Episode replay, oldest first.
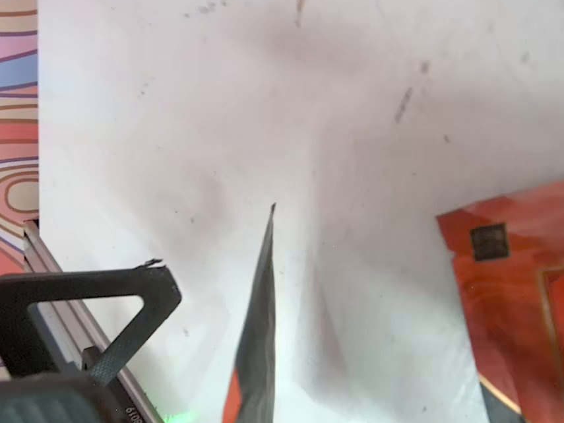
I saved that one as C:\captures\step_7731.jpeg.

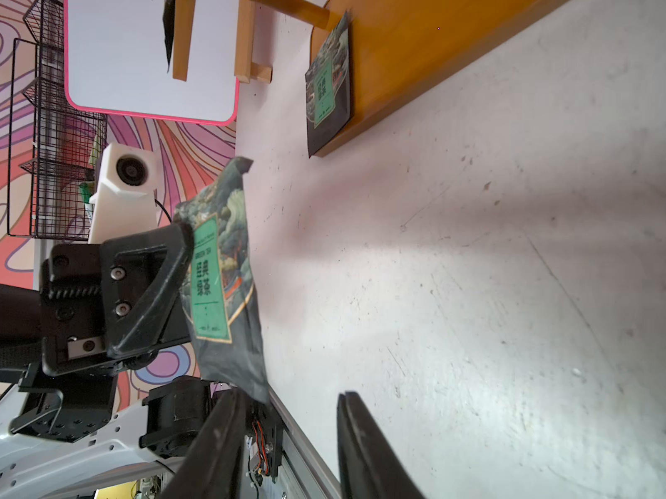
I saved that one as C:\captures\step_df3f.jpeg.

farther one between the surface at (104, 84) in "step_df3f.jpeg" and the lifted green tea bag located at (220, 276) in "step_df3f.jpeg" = surface at (104, 84) in "step_df3f.jpeg"
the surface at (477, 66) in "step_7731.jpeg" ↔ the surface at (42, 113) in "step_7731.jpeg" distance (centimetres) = 39
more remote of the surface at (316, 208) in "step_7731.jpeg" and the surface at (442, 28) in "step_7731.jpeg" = surface at (316, 208) in "step_7731.jpeg"
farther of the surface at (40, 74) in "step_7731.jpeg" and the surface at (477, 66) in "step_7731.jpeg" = surface at (40, 74) in "step_7731.jpeg"
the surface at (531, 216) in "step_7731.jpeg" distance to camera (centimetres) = 12
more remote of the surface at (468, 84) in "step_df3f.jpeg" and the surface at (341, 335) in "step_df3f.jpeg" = surface at (341, 335) in "step_df3f.jpeg"
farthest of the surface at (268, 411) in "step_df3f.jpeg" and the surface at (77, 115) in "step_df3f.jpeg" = surface at (77, 115) in "step_df3f.jpeg"
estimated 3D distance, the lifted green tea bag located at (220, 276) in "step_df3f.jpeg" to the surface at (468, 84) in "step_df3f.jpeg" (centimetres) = 16
